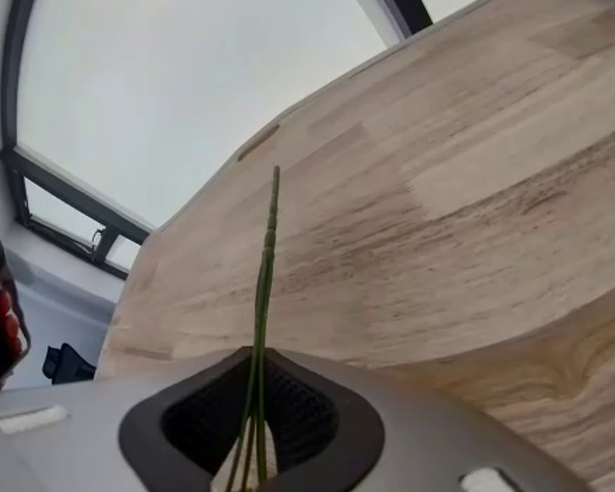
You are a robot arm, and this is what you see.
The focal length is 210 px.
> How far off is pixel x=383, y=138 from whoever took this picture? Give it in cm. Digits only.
19.3
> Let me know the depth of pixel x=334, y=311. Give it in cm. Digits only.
14.1
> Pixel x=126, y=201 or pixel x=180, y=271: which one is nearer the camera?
pixel x=180, y=271
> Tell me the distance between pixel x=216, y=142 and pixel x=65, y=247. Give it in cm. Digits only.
183.9
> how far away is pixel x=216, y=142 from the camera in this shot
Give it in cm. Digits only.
75.4
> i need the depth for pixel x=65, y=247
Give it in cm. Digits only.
111.7
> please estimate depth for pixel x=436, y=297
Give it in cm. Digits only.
11.1
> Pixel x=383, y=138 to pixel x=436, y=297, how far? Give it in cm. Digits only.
15.4
